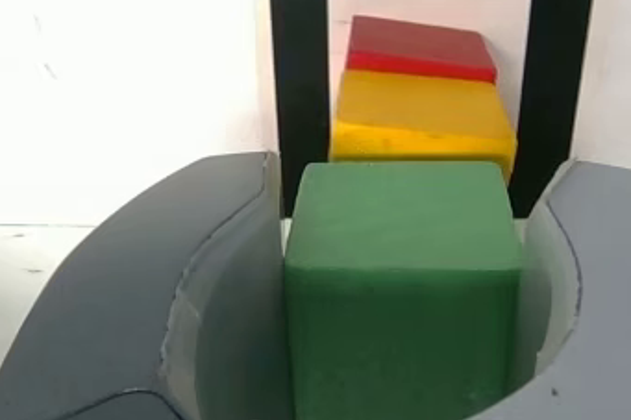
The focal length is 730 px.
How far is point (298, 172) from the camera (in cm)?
25.4
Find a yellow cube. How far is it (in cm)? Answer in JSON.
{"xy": [389, 115], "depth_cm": 16.6}
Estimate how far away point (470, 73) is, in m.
0.189
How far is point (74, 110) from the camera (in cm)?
25.1
